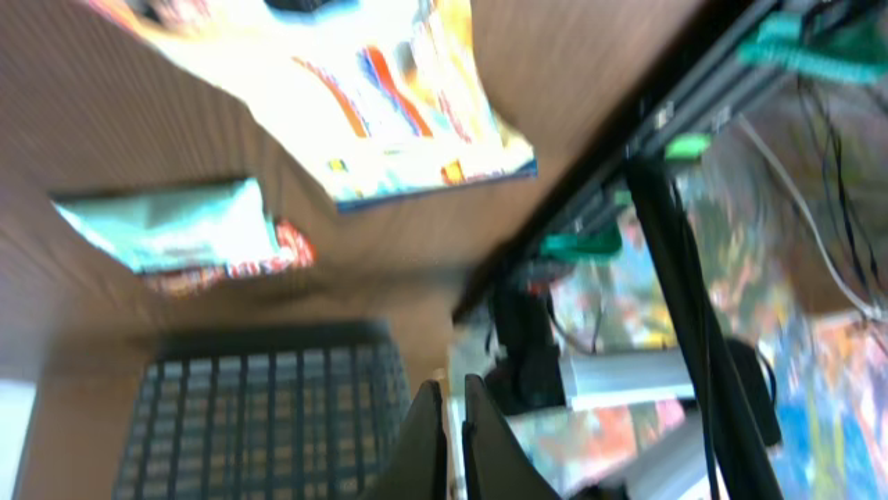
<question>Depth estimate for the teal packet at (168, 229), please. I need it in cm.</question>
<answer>~29.1cm</answer>
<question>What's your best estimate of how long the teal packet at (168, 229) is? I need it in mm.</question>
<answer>~123mm</answer>
